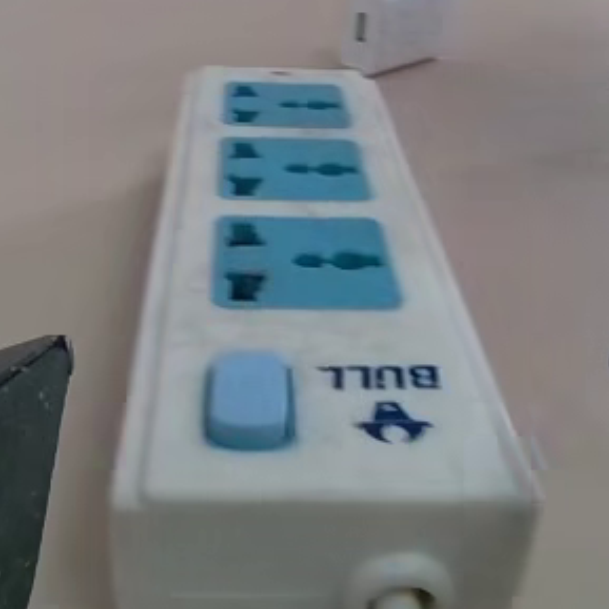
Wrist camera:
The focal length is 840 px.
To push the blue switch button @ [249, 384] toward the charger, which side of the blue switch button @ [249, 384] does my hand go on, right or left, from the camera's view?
Left.
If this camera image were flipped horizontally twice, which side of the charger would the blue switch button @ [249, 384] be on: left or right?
Left.
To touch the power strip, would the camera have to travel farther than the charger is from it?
No.
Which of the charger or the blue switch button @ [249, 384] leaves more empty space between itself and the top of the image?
The blue switch button.
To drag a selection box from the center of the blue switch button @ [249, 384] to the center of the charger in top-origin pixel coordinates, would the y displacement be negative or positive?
Negative.
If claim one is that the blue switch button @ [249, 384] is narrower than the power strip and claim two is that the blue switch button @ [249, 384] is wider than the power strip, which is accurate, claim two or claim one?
Claim one.
